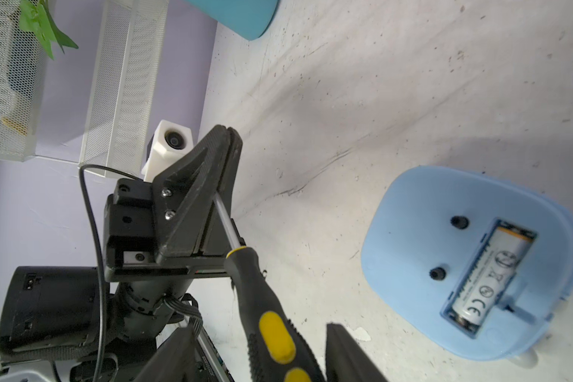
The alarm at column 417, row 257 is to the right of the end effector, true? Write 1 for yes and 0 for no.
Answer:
1
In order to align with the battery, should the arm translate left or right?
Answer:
Right.
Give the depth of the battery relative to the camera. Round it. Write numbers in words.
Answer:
Thirteen centimetres.
